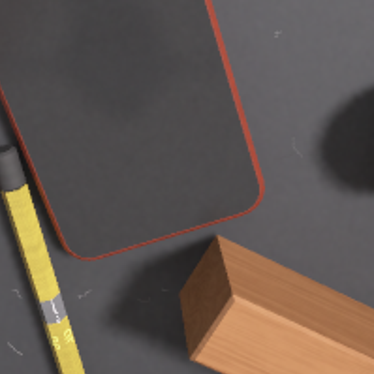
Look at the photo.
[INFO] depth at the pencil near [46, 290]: 27.6 centimetres.
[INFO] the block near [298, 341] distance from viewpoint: 25.2 centimetres.
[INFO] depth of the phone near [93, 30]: 24.0 centimetres.
